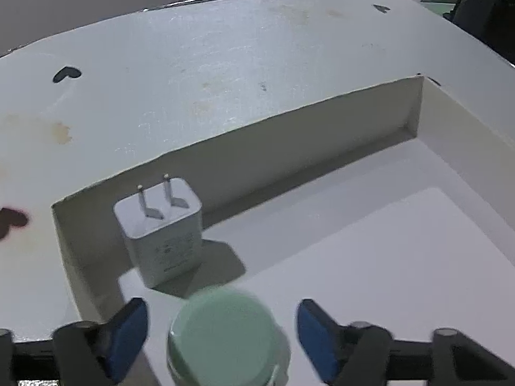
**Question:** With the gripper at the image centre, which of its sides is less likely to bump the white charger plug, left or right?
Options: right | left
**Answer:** right

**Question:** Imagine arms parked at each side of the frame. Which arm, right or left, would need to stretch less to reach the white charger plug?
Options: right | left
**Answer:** left

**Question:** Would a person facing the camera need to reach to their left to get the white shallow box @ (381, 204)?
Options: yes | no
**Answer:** yes

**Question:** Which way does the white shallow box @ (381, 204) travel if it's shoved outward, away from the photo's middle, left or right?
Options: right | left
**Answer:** right

